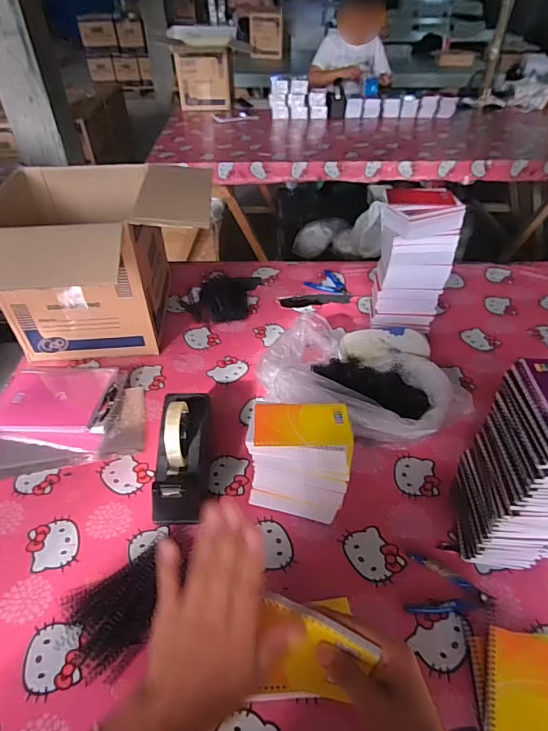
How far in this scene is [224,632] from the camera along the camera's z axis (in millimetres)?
317

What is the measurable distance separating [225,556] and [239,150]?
7.330 feet

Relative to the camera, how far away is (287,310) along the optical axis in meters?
1.14

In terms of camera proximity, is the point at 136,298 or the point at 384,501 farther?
the point at 136,298

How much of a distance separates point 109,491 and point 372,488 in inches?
17.16

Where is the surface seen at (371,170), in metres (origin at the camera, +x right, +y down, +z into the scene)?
(0.438, -0.874, 2.062)

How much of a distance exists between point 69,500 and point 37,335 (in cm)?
39.7

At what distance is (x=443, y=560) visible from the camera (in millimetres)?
626

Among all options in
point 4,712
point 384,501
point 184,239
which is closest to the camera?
point 4,712

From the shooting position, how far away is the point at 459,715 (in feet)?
1.61

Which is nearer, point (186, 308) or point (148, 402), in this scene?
point (148, 402)

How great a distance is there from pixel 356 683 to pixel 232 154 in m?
2.27

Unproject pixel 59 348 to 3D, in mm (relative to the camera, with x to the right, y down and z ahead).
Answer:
(-460, -34, 956)

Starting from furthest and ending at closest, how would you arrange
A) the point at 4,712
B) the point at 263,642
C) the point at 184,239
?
1. the point at 184,239
2. the point at 4,712
3. the point at 263,642

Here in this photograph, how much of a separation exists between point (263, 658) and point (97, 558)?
15.93 inches

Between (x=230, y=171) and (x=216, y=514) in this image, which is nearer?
(x=216, y=514)

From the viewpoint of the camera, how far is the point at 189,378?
93.4cm

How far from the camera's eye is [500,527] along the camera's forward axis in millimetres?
556

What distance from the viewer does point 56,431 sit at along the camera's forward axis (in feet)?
2.76

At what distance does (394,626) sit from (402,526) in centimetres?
15.0

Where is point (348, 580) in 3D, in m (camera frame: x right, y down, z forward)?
(0.106, 0.306, 0.608)

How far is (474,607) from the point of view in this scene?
580 mm

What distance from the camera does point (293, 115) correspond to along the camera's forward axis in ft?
8.65
